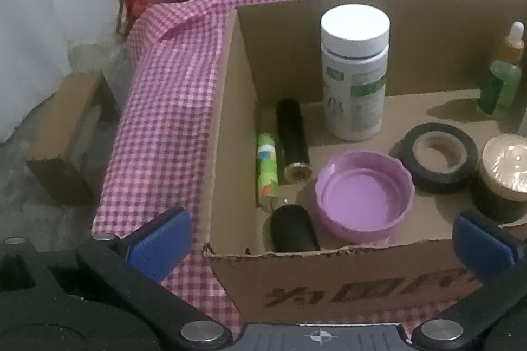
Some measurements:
If the gold-lidded jar at (514, 176) started tipping sideways toward the black cap at (293, 231), which side of the gold-lidded jar at (514, 176), left or right as the camera sees it, would need a brace? left
Right or left: which direction should I push the cardboard box at (456, 281) to close its gap with the photo's centre line? left
Would a coin placed midway between the white bottle at (355, 80) and the gold-lidded jar at (514, 176) be on the right of the gold-lidded jar at (514, 176) in the photo? no
